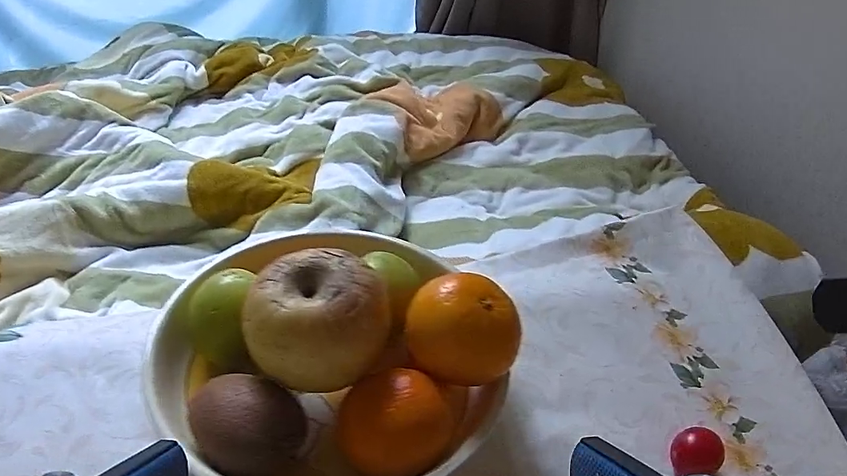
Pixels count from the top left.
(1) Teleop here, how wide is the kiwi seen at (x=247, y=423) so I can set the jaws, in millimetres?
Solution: 52mm
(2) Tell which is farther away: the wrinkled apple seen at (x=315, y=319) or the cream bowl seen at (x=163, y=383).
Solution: The cream bowl
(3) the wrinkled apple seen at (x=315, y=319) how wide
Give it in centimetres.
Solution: 6.8cm
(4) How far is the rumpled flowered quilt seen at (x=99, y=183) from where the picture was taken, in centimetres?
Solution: 74.6cm
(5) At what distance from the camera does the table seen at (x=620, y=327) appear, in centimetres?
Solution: 37.1cm
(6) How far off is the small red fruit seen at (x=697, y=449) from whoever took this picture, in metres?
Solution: 0.281m
